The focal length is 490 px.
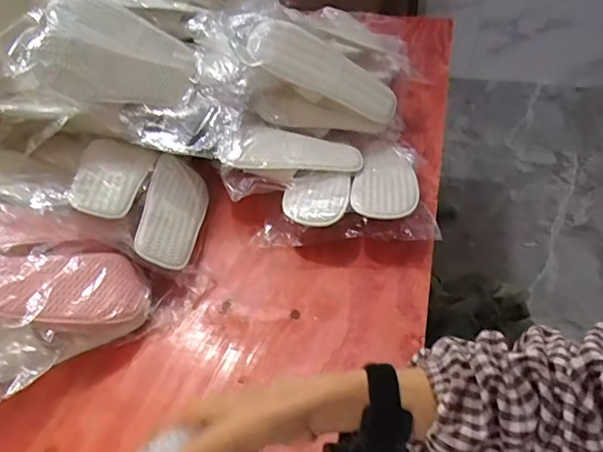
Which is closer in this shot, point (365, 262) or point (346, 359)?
point (346, 359)

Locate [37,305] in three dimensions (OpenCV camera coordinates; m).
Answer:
(-0.304, 0.091, 0.566)

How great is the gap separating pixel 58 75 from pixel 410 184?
0.538 metres

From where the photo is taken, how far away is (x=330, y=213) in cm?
70.8

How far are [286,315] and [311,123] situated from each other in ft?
1.253

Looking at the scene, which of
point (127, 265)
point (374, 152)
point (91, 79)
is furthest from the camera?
point (374, 152)

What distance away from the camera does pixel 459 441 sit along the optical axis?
32.4 cm

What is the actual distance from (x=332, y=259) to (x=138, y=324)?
283 mm

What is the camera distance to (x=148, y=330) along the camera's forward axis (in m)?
0.645

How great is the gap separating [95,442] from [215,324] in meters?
0.193

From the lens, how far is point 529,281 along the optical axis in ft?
4.668

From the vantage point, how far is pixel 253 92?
83.4cm

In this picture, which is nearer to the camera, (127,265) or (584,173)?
(127,265)

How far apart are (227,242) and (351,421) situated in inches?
17.69

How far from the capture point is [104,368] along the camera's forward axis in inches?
23.78

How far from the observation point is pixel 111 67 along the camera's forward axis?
0.737 meters

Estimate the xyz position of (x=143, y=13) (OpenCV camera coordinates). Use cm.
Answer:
(-26.2, -35.4, 81.8)

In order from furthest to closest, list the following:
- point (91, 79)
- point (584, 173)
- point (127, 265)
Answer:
point (584, 173), point (91, 79), point (127, 265)

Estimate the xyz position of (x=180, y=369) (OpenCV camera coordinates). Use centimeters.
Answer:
(-14.8, 17.5, 59.9)

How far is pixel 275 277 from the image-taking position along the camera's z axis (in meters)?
0.713

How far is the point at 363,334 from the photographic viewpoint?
62.9 centimetres

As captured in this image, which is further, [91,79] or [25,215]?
[91,79]

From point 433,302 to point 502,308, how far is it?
0.171 meters
